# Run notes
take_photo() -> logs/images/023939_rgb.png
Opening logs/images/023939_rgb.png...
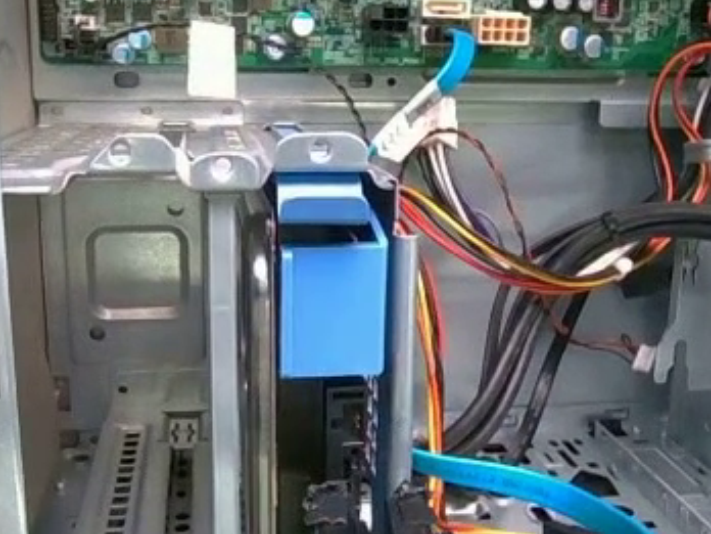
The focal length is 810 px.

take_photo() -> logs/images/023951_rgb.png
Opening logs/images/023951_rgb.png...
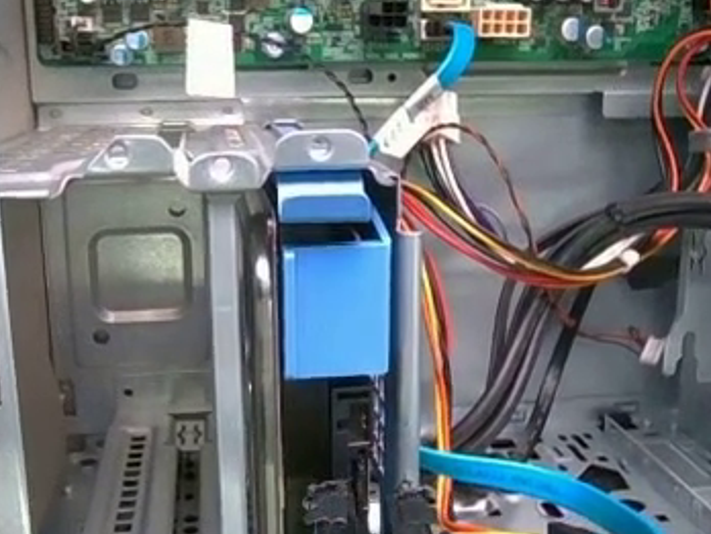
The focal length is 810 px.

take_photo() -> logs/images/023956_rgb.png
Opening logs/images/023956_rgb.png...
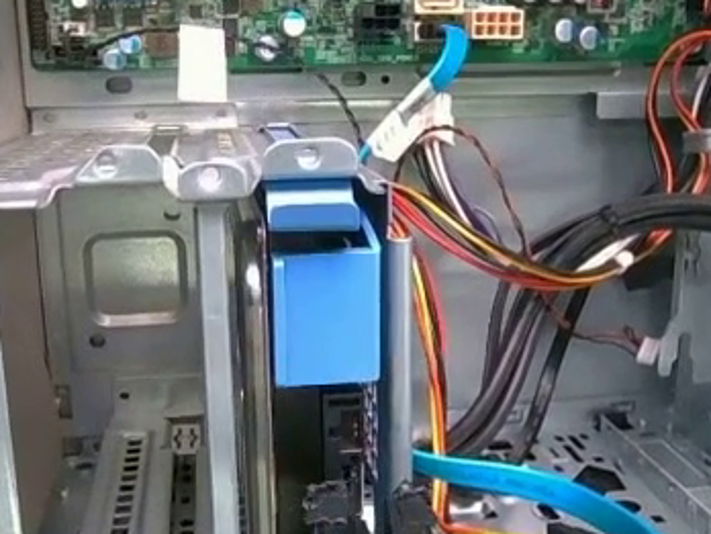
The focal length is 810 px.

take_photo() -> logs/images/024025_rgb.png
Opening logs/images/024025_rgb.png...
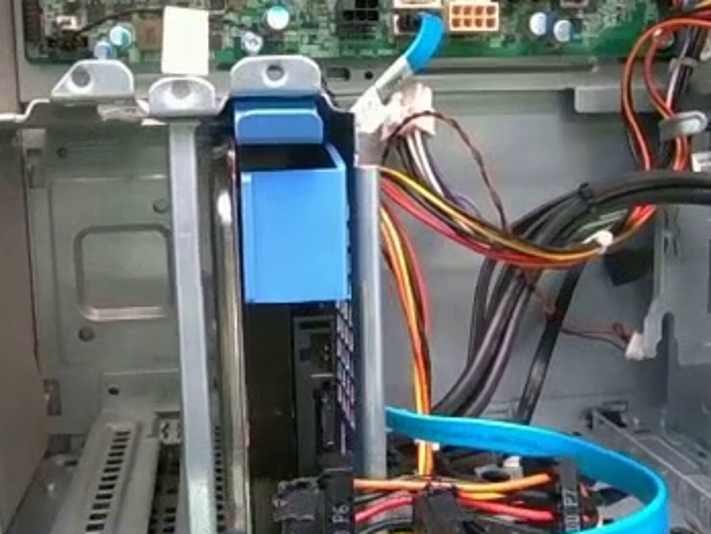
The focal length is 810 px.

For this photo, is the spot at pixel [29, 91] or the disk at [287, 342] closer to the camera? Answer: disk at [287, 342]
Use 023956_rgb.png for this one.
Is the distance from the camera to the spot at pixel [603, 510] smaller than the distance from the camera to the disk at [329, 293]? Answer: nope
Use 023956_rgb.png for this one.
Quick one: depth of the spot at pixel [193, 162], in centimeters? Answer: 14.7
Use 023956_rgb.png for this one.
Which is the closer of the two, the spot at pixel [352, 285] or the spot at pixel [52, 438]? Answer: spot at pixel [352, 285]
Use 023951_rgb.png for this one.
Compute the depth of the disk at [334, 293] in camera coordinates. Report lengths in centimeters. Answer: 15.8
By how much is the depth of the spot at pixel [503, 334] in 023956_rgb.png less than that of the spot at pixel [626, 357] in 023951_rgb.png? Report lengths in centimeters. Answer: 7.5
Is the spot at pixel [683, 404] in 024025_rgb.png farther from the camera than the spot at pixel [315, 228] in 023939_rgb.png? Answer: yep
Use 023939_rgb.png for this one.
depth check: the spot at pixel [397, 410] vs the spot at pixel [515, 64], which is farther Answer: spot at pixel [515, 64]
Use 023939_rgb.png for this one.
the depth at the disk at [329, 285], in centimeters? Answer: 16.0
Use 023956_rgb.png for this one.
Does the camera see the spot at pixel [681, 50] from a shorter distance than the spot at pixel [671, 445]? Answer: yep
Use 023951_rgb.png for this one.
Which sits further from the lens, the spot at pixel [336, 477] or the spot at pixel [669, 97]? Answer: spot at pixel [669, 97]
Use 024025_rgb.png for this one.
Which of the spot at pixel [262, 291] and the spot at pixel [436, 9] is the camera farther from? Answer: spot at pixel [436, 9]
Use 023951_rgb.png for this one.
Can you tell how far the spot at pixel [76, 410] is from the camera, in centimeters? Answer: 31.6
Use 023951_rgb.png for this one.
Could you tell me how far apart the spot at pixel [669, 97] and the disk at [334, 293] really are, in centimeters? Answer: 21.8
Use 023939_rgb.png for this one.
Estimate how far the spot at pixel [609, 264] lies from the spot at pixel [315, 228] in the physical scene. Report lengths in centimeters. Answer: 16.1
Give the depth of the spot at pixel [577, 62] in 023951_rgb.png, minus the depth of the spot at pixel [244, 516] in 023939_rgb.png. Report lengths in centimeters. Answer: 13.4
